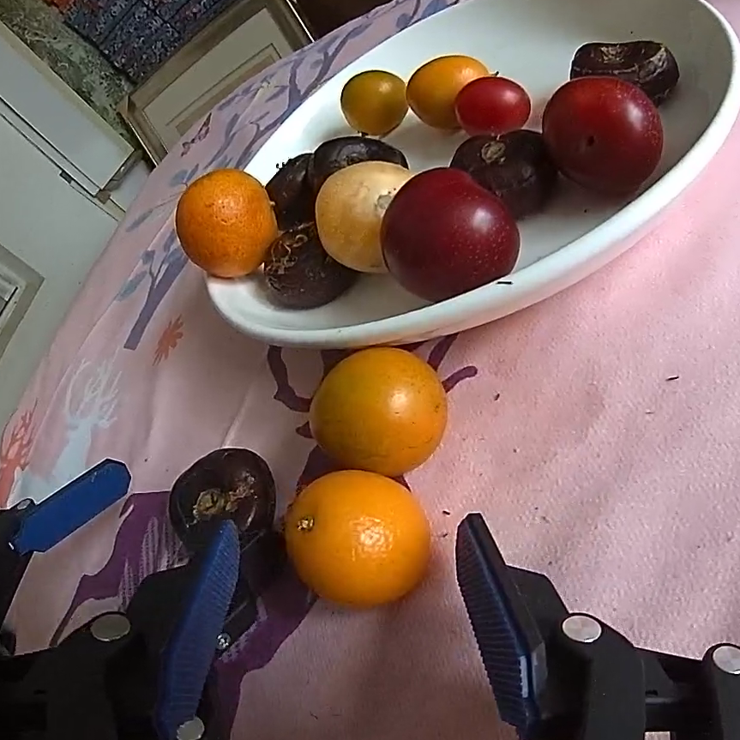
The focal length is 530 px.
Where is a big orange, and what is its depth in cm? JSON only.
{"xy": [357, 534], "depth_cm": 12.1}
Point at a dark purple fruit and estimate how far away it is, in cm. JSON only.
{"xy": [647, 66], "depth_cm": 14.1}
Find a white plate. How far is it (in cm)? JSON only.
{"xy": [524, 31], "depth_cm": 22.9}
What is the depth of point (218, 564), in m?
0.104
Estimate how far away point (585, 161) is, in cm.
13.4
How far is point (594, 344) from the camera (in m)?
0.138
